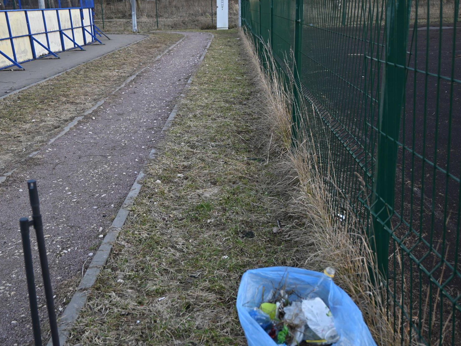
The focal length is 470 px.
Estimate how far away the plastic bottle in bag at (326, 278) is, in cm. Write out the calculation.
Edge pixels: (332, 267), (310, 298)
Real size ≈ 19.6 cm
Apparent size = √((332 − 310)² + (298 − 267)²) = 38 px
Distance from the camera = focal length × real size ÷ apparent size = 470 × 19.6 ÷ 38 = 242.4 cm
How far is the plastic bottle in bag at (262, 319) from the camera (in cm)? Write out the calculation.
Edge pixels: (252, 308), (271, 328)
Real size ≈ 12.9 cm
Apparent size = √((271 − 252)² + (328 − 308)²) = 28 px
Distance from the camera = focal length × real size ÷ apparent size = 470 × 12.9 ÷ 28 = 216.5 cm
